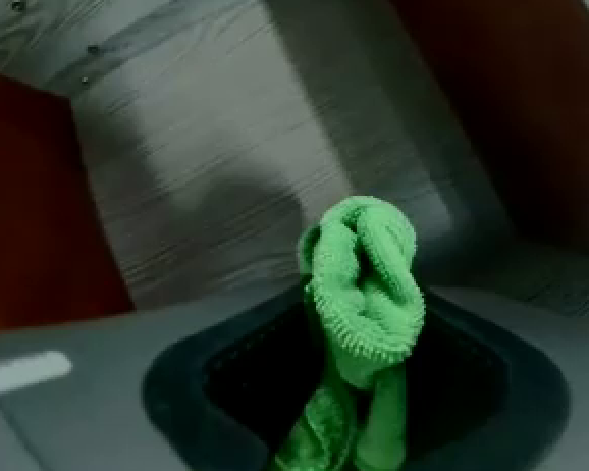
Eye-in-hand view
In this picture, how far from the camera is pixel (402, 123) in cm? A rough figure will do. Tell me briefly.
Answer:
About 18 cm.
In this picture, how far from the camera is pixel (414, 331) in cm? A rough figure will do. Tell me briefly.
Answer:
About 8 cm.
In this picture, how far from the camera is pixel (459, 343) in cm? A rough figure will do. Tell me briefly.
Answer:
About 7 cm.
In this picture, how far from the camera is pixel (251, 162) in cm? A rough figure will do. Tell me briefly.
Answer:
About 20 cm.
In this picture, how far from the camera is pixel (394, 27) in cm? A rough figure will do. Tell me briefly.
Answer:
About 17 cm.
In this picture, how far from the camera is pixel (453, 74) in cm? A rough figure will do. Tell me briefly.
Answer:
About 14 cm.
